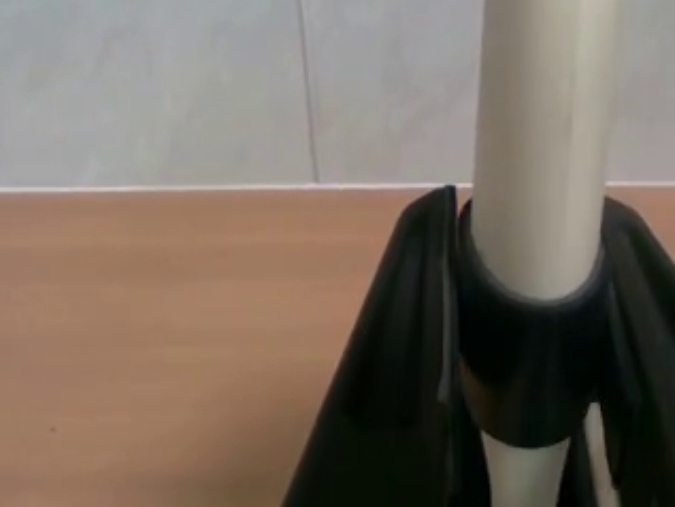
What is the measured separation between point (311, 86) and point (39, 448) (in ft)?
1.26

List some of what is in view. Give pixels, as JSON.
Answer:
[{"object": "cream handle", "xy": [548, 52]}, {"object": "dark band", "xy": [529, 346]}]

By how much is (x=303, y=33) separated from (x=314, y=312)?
0.27 metres

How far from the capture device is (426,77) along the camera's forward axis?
648mm

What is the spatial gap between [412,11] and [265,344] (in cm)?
32.1

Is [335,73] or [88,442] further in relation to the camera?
[335,73]

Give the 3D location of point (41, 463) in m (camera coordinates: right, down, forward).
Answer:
(-0.164, 0.119, 0.429)

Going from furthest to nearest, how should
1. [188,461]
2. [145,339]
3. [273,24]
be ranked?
[273,24], [145,339], [188,461]

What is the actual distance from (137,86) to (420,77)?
0.26m

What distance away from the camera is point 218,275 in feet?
1.87

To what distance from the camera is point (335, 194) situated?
2.202 feet

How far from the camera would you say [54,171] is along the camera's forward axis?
749 mm

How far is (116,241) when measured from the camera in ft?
2.03

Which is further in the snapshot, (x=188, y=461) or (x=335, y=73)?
(x=335, y=73)

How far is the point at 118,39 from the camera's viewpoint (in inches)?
26.00

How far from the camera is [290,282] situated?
0.56 meters

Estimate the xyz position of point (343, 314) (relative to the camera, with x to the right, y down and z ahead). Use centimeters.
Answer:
(0.7, 4.5, 52.2)

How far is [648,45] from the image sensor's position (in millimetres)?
605
